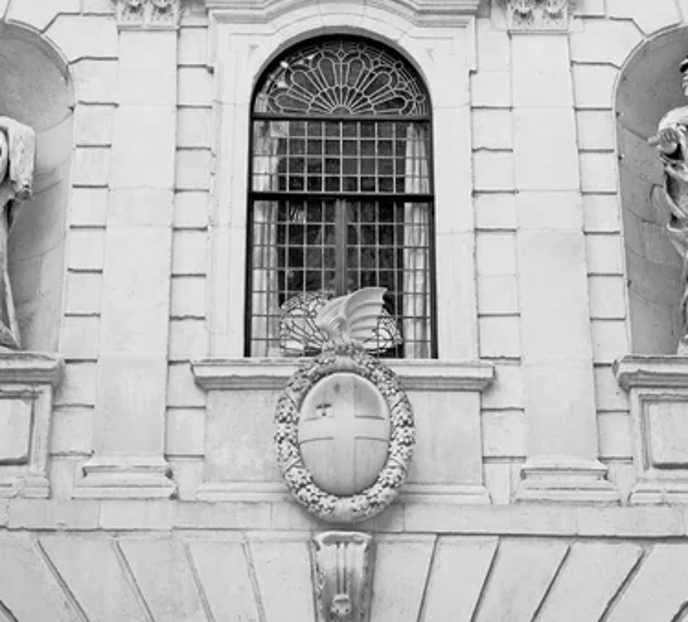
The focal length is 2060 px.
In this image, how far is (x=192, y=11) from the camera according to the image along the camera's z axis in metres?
17.1

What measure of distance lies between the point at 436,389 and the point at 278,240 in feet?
6.82

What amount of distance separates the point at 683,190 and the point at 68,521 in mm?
5544

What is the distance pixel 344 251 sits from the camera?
16.6 m

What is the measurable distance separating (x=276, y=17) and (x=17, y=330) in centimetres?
343

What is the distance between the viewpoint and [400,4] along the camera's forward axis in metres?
17.2

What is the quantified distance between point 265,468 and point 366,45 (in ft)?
13.3

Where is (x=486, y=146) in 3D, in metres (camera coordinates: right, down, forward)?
(1.15, -1.33, 16.60)

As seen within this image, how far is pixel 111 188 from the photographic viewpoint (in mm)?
16324

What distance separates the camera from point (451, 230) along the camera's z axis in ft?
53.4

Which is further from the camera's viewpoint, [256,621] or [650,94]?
[650,94]

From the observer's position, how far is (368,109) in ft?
56.2

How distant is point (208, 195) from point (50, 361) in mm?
1955

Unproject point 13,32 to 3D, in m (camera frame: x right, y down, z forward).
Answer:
(-2.74, -2.31, 17.13)

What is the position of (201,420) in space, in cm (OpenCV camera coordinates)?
(-107, 82, 1549)

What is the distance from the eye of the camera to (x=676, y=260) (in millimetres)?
16930

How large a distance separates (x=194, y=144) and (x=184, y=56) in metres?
0.84

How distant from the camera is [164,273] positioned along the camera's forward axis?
16.0 metres

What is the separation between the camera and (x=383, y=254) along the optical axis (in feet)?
54.8
